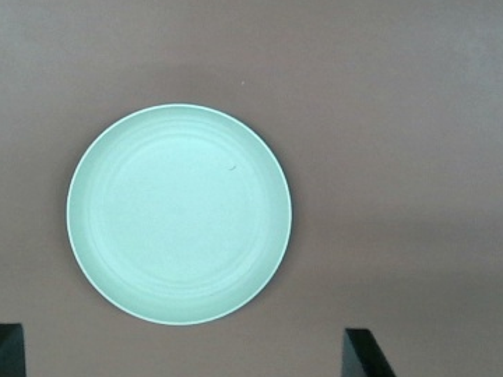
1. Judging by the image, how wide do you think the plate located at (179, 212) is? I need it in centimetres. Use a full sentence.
The width across the plate located at (179, 212) works out to 23 cm.
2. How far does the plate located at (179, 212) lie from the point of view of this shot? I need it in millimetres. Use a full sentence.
Along the camera's viewing axis, the plate located at (179, 212) is 561 mm out.
